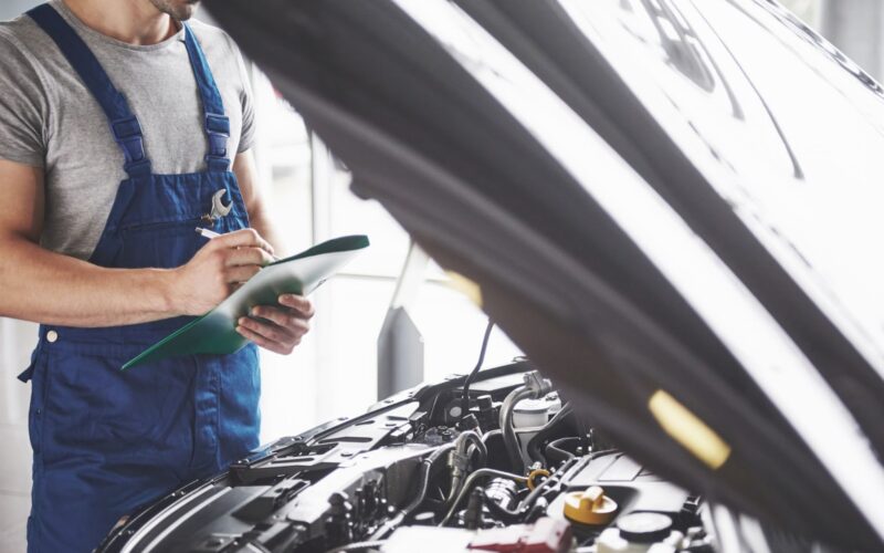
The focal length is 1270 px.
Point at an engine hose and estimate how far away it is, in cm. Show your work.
Location: (420, 490)
Opposite edges: (381, 536), (448, 444)
Apparent span = √((448 - 381)² + (536 - 444)²) = 114 px
Real span ≈ 16.7 cm
Distance = focal length × real span / apparent span = 1270 × 16.7 / 114 = 186.0 cm
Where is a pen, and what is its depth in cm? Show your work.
Location: (217, 235)
Opposite edges: (195, 229), (279, 259)
Apparent span = √((279 - 195)² + (259 - 229)²) = 89 px
Real span ≈ 13.3 cm
Distance = focal length × real span / apparent span = 1270 × 13.3 / 89 = 189.8 cm
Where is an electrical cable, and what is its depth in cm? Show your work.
Location: (475, 369)
Opposite edges: (461, 415), (490, 317)
Apparent span = √((490 - 461)² + (415 - 317)²) = 102 px
Real span ≈ 17.1 cm
Distance = focal length × real span / apparent span = 1270 × 17.1 / 102 = 212.9 cm
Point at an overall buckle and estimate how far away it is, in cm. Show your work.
Location: (132, 145)
Opposite edges: (123, 118), (141, 175)
Apparent span = √((141 - 123)² + (175 - 118)²) = 60 px
Real span ≈ 9.3 cm
Distance = focal length × real span / apparent span = 1270 × 9.3 / 60 = 196.8 cm
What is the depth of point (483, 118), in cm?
141.0
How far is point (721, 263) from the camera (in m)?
1.386
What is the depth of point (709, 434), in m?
1.382
